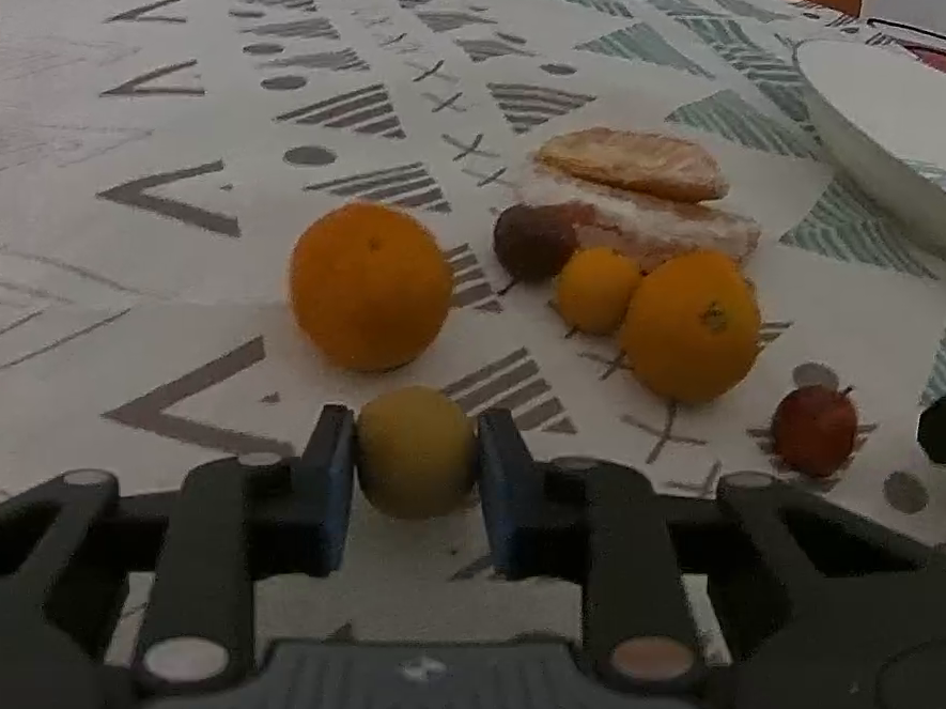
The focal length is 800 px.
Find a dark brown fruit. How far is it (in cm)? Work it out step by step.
Position in the image: (532, 235)
Edges: (494, 243), (576, 243)
Size in the image = 576 - 494 = 82 px
Real size ≈ 2.5 cm
Depth = focal length · real size / size in the image = 800 · 2.5 / 82 = 24.4 cm
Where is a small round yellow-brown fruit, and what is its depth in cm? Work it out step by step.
Position in the image: (414, 433)
Edges: (411, 387), (419, 518)
Size in the image = √((419 - 411)² + (518 - 387)²) = 131 px
Real size ≈ 2.4 cm
Depth = focal length · real size / size in the image = 800 · 2.4 / 131 = 14.7 cm
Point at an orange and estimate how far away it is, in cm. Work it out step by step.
Position in the image: (372, 279)
Edges: (309, 226), (429, 346)
Size in the image = √((429 - 309)² + (346 - 226)²) = 170 px
Real size ≈ 4.2 cm
Depth = focal length · real size / size in the image = 800 · 4.2 / 170 = 19.8 cm
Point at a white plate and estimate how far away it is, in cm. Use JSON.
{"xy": [942, 154], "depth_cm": 37.7}
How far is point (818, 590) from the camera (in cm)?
6.6
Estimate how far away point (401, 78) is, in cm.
32.6
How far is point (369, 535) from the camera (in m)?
0.161
